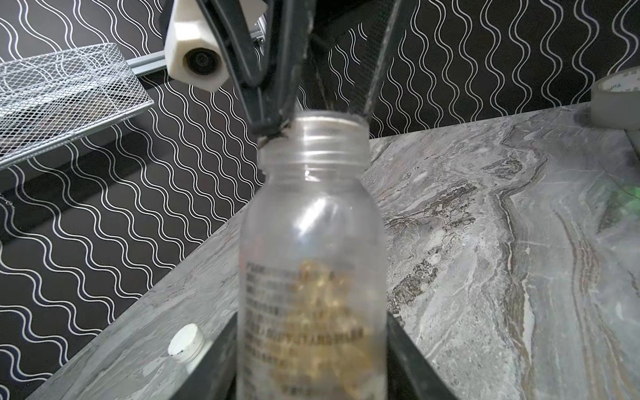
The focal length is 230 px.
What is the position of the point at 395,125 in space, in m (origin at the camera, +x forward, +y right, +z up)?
(0.676, 0.218, 0.204)

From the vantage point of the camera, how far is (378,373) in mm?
73

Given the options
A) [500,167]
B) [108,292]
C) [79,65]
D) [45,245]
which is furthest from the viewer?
[108,292]

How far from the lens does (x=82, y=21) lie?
17.98 inches

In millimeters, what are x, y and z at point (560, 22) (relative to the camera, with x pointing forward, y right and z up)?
(388, 410, 283)

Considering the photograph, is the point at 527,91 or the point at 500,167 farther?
the point at 527,91

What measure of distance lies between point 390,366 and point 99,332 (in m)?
0.661

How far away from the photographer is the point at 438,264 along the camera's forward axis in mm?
278

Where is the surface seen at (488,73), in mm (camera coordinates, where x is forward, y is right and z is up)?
(483, 355, 250)

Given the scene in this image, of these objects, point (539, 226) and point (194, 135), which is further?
point (194, 135)

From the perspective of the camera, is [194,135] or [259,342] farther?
[194,135]

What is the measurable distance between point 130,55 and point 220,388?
70.4 centimetres

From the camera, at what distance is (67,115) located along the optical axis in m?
0.358

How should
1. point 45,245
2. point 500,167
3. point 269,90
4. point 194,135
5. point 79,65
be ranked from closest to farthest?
1. point 269,90
2. point 500,167
3. point 79,65
4. point 45,245
5. point 194,135

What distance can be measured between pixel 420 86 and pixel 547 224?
42.5 cm

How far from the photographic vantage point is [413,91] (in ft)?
1.930

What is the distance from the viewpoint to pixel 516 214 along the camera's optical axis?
11.31 inches

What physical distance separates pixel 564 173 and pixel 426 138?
268 millimetres

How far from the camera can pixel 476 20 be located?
44.0cm

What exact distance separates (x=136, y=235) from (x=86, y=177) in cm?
14.8

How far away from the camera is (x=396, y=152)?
0.549 m

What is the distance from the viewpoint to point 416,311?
0.248 metres

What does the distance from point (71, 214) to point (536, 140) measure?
851 mm
